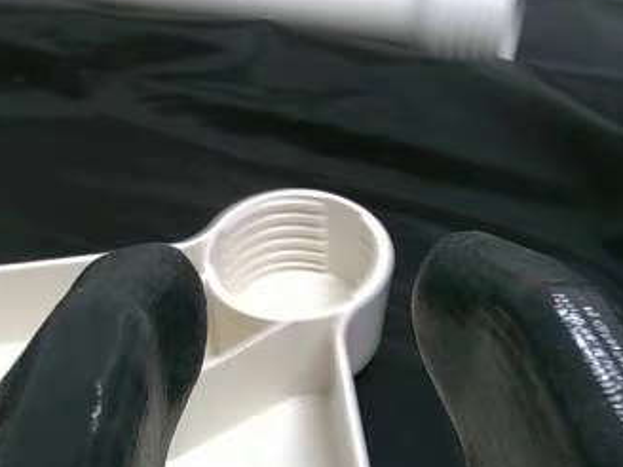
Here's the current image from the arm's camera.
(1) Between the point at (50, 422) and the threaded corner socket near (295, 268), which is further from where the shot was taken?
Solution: threaded corner socket near (295, 268)
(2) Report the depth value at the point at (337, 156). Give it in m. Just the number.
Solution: 0.309
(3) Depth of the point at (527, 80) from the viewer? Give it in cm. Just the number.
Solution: 33.2
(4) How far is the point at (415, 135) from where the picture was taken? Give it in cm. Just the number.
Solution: 31.1
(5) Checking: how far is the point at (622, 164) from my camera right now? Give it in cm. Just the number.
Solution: 29.5
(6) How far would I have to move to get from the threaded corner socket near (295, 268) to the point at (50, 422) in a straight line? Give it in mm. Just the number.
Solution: 184
